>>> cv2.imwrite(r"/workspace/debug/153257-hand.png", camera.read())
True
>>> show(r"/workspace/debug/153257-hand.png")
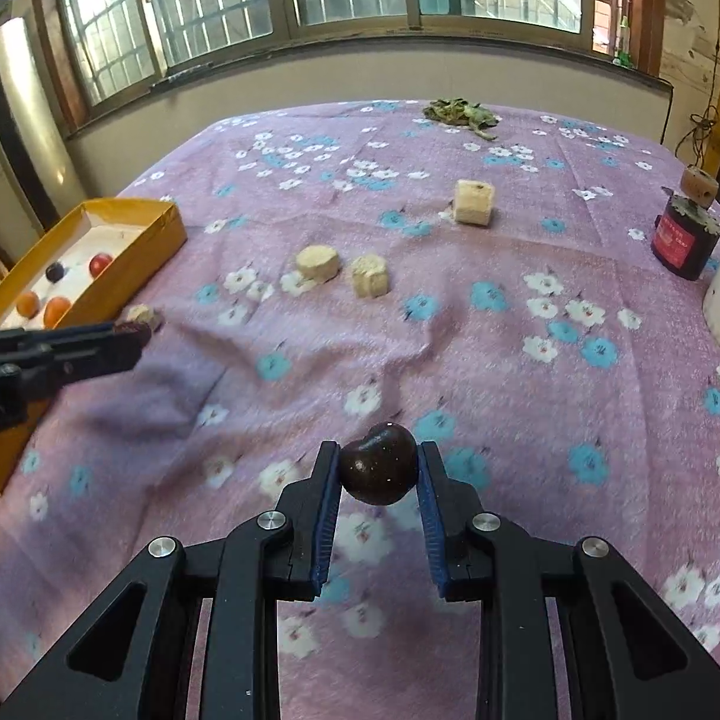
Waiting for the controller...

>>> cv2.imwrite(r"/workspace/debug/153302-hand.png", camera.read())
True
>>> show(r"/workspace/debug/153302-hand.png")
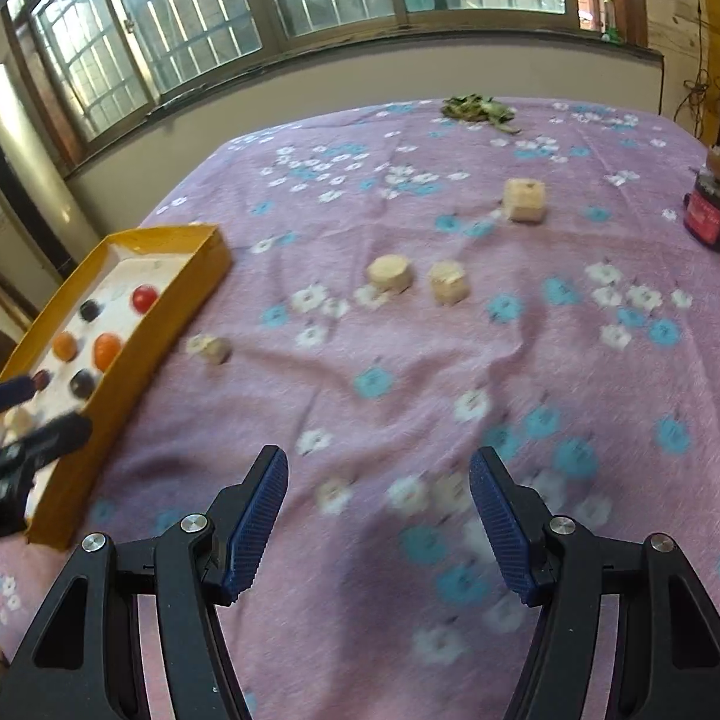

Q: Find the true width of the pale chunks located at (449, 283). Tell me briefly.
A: Something like 2.4 cm.
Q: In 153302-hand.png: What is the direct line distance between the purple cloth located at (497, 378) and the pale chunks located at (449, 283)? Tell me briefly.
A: ~6.6 cm
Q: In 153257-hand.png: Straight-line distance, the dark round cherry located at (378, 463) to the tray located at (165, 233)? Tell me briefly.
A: 29.3 cm
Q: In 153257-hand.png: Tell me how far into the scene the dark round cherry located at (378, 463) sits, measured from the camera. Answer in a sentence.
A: Its depth is about 11.0 cm.
